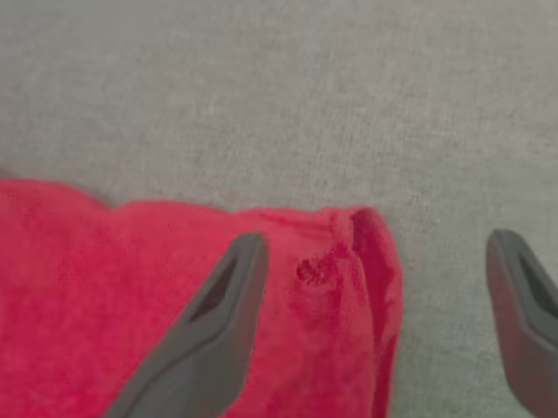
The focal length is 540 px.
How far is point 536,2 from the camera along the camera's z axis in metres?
0.23

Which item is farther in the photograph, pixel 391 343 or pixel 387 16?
pixel 387 16

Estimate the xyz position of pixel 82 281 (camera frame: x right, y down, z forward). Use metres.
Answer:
(-0.064, 0.023, 0.193)

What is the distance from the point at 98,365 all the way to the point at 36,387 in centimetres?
2.0

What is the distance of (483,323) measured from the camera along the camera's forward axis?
0.545 ft

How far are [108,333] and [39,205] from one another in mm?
55

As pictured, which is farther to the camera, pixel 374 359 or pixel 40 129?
pixel 40 129

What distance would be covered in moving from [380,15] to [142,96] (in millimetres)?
111

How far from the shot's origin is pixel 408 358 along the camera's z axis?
0.546 feet

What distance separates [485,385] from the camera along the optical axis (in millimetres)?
159

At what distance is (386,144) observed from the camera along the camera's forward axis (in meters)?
0.20

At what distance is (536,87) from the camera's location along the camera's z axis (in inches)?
7.99

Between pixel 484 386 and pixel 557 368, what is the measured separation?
0.308 ft

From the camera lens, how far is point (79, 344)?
186 millimetres

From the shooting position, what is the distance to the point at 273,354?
170mm

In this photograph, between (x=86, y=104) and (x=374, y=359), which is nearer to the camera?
(x=374, y=359)

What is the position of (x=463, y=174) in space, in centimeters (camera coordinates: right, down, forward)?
(6.8, -1.2, 19.0)

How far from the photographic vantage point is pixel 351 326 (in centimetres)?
16.5

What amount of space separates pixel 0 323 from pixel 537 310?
0.564 feet

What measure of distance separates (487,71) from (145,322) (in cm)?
16.1

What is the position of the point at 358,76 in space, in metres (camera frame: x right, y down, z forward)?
(0.034, -0.055, 0.220)
